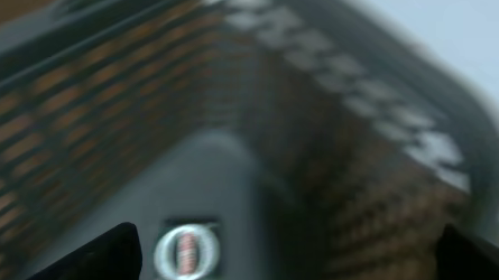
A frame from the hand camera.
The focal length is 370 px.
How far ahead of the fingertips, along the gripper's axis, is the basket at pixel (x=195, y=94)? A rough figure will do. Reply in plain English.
304 millimetres.

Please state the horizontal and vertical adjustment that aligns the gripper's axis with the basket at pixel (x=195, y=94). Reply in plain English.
Move 101 millimetres to the left and 85 millimetres down.

